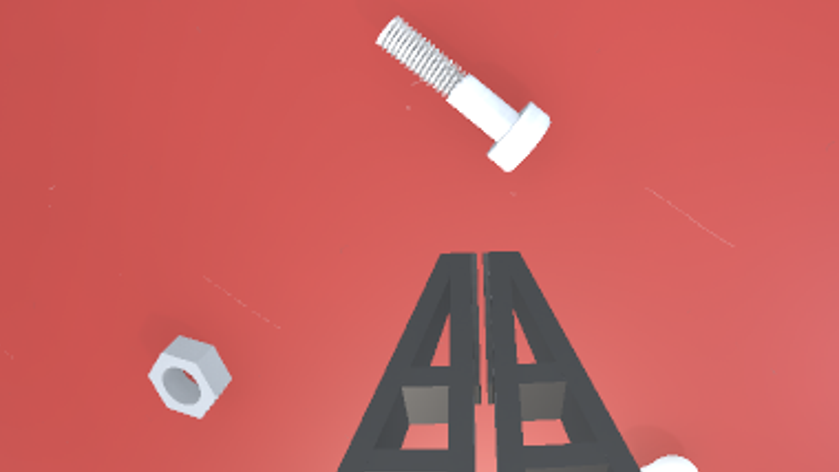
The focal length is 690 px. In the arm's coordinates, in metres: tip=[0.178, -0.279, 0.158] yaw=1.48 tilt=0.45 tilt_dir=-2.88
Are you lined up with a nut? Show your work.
Nut: at (177, 380)
Spot straight below the gripper: (518, 155)
Error right in the image ≈ -0.131 m
Error up in the image ≈ -0.093 m
Image right, in the arm's axes = (cos(yaw), sin(yaw)) = (cos(1.48), sin(1.48)) = (0.091, 0.996)
Image up, in the arm's axes = (-sin(yaw), cos(yaw)) = (-0.996, 0.091)
Move = error right · image right + error up · image up = -0.131 · (0.091, 0.996) + (-0.093) · (-0.996, 0.091) = (0.081, -0.139) m
Target = tip + move = (0.178, -0.279) + (0.081, -0.139) = (0.259, -0.418) m
Distance to move = √(0.081² + (-0.139)²) = 0.161 m
Lined up (within 0.02 m)? 0.161 ≥ 0.02, so no
